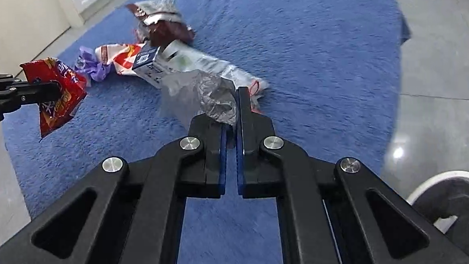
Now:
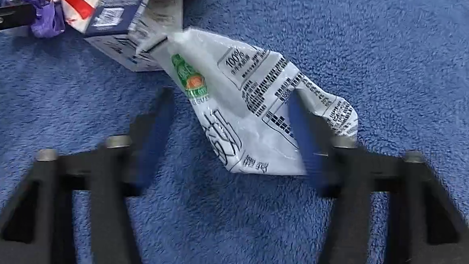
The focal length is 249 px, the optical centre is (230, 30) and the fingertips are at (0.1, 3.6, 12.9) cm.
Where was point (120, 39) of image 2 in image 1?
[150, 65]
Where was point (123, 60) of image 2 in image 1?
[152, 81]
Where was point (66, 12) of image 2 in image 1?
[117, 68]
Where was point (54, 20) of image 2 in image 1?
[110, 73]
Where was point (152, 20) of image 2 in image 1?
[162, 59]
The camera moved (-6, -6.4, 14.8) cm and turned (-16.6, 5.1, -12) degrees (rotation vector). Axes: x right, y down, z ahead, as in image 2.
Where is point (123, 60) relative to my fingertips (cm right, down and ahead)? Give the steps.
Match in image 1: (152, 81)
Lens distortion: small
Without the rotation = (152, 81) rotated by (16.6, -5.1, 12) degrees = (126, -11)
Shift in y = -11 - 60 = -71 px
Pixels from centre = -11 - 30 = -41 px
Depth = (focal length * move down - pixels from centre * move ahead) / shift = (249 * (-6.4) - (-41) * 14.8) / (-71) = (-1593.6 - (-606.8)) / (-71) = -986.8 / (-71) = 13.9 cm
Right of the camera ≈ -6.3 cm
Down from the camera ≈ 1.8 cm
Offset = (right, down, depth) - fingertips = (-6.3, 1.8, 13.9) - (0.1, 3.6, 12.9) = (-6.4, -1.8, 1.0) cm
Between the fingers? no
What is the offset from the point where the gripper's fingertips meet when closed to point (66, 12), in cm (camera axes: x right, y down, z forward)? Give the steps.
Match in image 1: (117, 68)
Lens distortion: too large to triangulate
Depth ≈ 17.6 cm
Right of the camera ≈ -13.8 cm
Down from the camera ≈ -1.5 cm
Offset = (right, down, depth) - fingertips = (-13.8, -1.5, 17.6) - (0.1, 3.6, 12.9) = (-13.9, -5.1, 4.7) cm
Between the fingers? no
